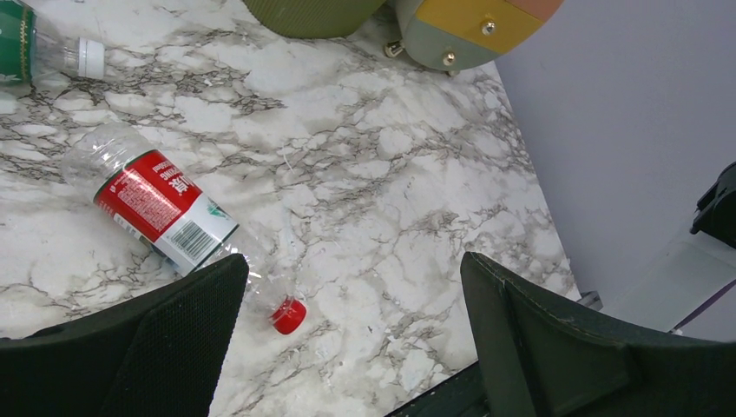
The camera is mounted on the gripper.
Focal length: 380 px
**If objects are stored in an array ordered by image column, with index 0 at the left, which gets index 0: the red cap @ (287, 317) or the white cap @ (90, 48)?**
the white cap

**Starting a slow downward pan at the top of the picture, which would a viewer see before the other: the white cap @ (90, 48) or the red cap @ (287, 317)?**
the white cap

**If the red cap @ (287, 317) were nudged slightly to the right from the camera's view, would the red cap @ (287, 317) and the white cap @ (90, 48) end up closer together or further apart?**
further apart

